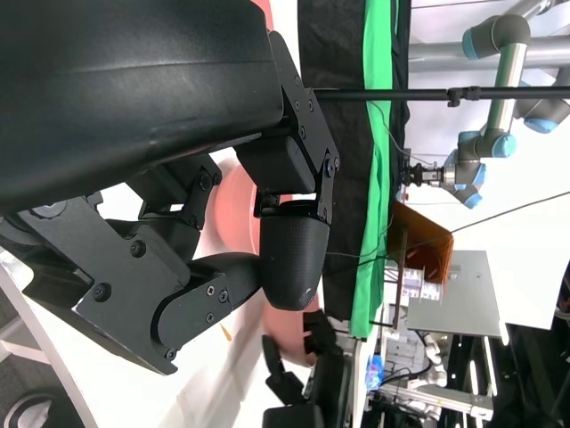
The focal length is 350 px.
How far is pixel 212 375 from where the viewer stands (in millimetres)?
383

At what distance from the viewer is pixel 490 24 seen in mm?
1210

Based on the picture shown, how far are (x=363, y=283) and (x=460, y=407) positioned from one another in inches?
77.19

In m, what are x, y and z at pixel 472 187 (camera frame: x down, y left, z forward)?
(-0.105, -0.727, 1.398)

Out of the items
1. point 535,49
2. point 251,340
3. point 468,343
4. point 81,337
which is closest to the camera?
point 81,337

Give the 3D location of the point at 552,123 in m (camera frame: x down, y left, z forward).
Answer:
(-0.375, -1.088, 1.447)

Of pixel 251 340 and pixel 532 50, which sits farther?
pixel 532 50

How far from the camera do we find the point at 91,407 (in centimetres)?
23.2

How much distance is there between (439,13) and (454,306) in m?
1.427

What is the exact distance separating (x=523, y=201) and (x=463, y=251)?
49.1cm

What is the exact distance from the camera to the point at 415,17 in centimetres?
179.1

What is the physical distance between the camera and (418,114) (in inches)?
75.68

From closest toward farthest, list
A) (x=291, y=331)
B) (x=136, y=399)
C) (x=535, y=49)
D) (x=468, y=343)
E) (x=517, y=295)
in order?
(x=136, y=399)
(x=291, y=331)
(x=535, y=49)
(x=517, y=295)
(x=468, y=343)

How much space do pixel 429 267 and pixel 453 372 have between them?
14.751 ft

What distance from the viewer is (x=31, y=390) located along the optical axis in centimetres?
87.8

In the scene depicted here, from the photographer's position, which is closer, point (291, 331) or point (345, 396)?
point (345, 396)

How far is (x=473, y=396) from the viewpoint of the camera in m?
2.409

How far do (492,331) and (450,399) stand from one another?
1372 millimetres

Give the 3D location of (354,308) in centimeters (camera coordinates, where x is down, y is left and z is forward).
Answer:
(29.7, -20.1, 110.3)

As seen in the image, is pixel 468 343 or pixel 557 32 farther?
pixel 468 343

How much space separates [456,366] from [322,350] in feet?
17.287

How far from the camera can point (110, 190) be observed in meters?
0.238

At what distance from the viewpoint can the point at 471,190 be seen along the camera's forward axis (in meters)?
1.401
